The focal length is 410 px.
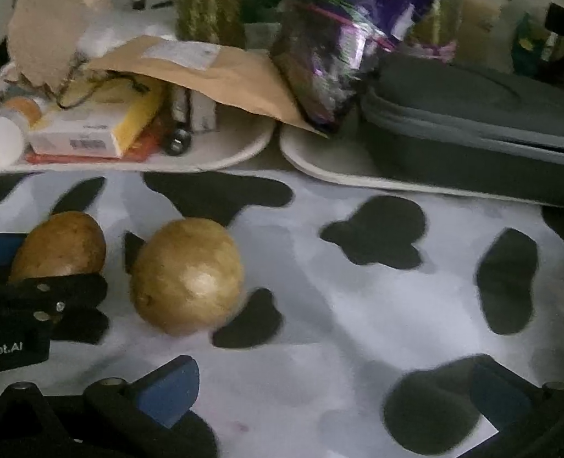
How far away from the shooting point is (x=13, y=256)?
0.665ft

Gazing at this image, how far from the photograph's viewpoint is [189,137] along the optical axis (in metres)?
0.34

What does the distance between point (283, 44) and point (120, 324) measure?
0.28m

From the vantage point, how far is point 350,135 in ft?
1.08

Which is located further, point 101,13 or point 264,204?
point 101,13

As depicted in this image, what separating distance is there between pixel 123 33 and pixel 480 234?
1.303 ft

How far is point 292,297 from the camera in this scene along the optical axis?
0.711ft

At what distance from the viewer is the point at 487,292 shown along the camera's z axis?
0.690ft

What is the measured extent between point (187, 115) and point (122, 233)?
5.74 inches

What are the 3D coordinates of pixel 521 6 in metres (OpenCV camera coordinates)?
(0.246, -0.249, 0.342)

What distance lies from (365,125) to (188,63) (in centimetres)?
14.6

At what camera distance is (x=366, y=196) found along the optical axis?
0.916ft

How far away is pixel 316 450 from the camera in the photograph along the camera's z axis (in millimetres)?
156

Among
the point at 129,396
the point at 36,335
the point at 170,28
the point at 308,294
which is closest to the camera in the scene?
the point at 129,396

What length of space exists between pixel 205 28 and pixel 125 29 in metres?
0.09

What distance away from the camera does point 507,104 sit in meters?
0.24

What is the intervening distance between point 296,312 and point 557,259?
0.577 feet

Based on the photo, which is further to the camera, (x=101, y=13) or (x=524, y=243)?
(x=101, y=13)

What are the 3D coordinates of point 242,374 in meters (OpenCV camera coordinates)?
(-0.020, 0.068, 0.187)

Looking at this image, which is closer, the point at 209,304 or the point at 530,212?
the point at 209,304

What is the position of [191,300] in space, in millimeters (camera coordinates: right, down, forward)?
(-41, 31, 179)

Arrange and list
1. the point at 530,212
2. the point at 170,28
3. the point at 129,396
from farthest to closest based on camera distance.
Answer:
the point at 170,28 > the point at 530,212 > the point at 129,396

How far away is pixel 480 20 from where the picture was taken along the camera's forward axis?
49.6 centimetres
